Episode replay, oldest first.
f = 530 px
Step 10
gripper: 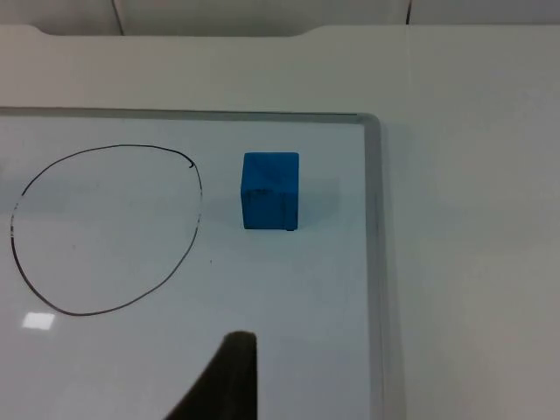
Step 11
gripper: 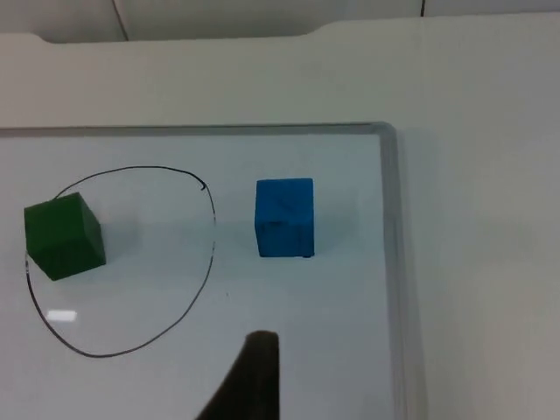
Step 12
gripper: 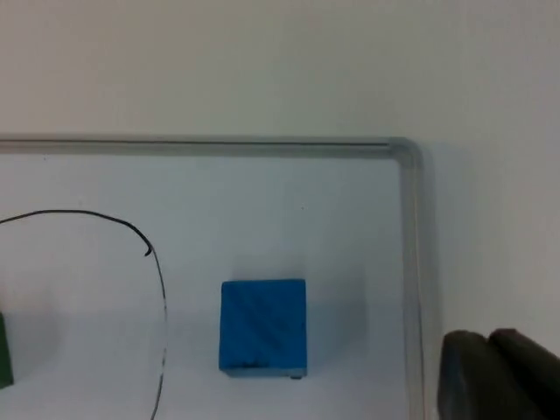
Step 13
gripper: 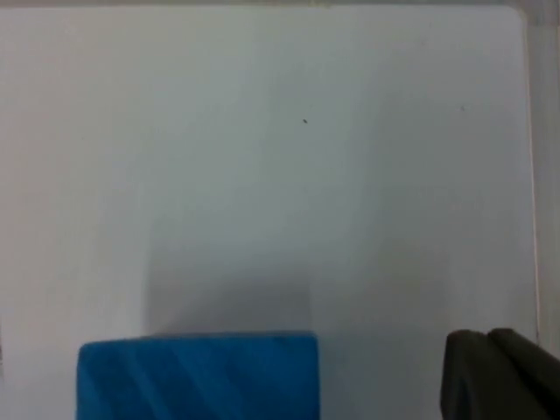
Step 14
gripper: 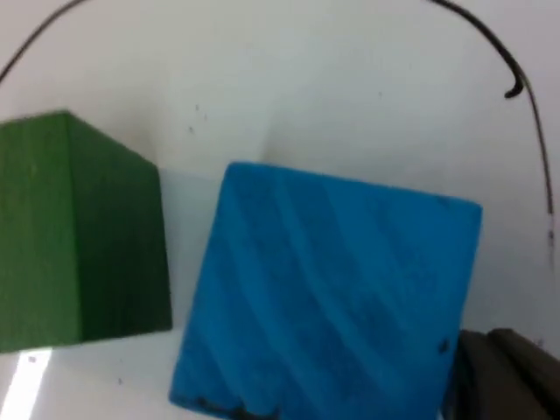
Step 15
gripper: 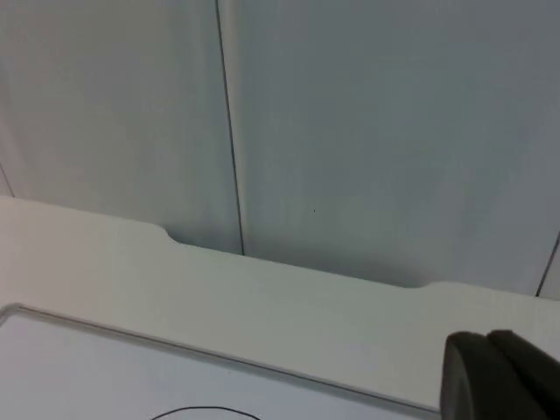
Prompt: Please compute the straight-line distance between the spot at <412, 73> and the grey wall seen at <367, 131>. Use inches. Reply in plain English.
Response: The vector from the spot at <412, 73> to the grey wall seen at <367, 131> has a length of 3.3 in.

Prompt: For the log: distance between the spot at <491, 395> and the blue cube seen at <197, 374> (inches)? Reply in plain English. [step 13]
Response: The distance from the spot at <491, 395> to the blue cube seen at <197, 374> is 2.2 in.

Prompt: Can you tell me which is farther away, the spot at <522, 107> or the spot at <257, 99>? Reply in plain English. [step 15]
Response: Between the spot at <522, 107> and the spot at <257, 99>, the greater distance from the camera belongs to the spot at <257, 99>.

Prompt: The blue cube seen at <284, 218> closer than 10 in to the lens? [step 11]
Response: No

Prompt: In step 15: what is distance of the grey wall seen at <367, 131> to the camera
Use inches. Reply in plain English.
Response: The camera sees the grey wall seen at <367, 131> at a depth of 23.6 in.

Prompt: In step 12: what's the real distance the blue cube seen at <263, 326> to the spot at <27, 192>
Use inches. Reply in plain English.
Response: The distance of the blue cube seen at <263, 326> from the spot at <27, 192> is about 8.7 in.

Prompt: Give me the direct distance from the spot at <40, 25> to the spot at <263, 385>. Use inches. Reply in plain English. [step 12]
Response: Measured point to point, the spot at <40, 25> and the spot at <263, 385> are 14.2 in apart.

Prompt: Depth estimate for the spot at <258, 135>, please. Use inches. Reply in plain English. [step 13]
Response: The estimated depth of the spot at <258, 135> from the camera is 6.8 in.

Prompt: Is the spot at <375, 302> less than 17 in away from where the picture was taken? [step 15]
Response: No

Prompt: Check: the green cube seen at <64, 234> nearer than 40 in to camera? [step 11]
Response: Yes

